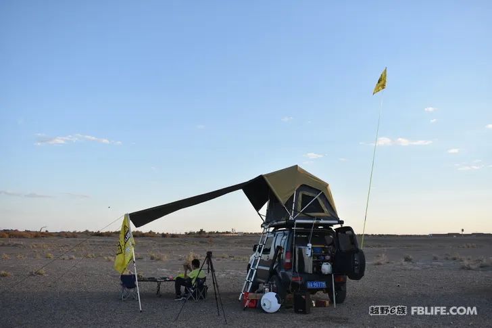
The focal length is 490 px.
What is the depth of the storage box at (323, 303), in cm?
1193.8
